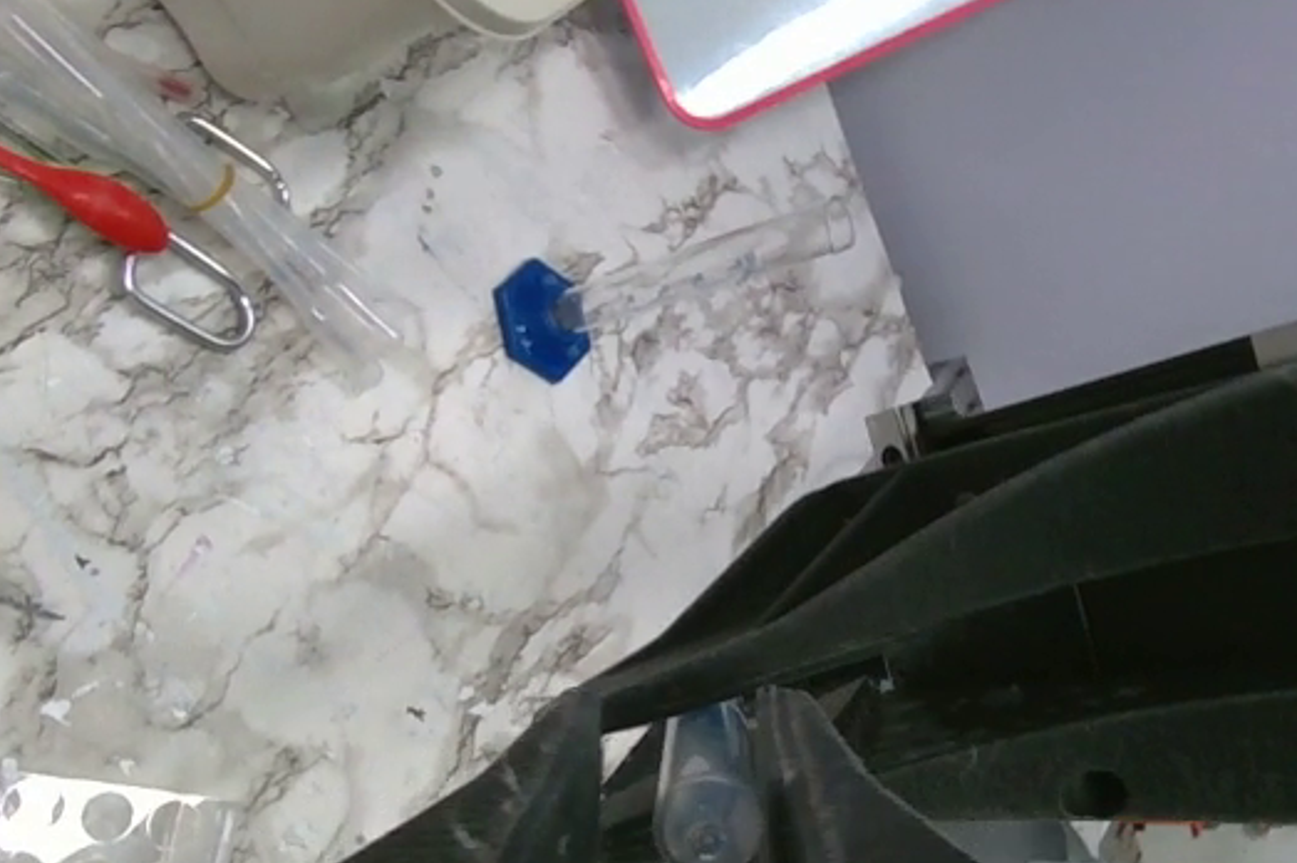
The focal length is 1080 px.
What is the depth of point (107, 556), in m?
0.342
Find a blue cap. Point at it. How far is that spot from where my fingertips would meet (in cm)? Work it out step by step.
Where the fingertips would meet: at (684, 712), depth: about 14.9 cm
Blue cap: at (546, 350), depth: about 49.6 cm
Ahead = object depth - fingertip depth = 49.6 - 14.9 = 34.7 cm
Right of the fingertips: about -8.0 cm
Down from the fingertips: about -12.3 cm
Distance = sqrt(ahead^2 + right^2 + down^2) = sqrt(34.7^2 + (-8.0)^2 + (-12.3)^2) = 37.7 cm
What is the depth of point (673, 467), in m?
0.573
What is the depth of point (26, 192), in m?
0.331
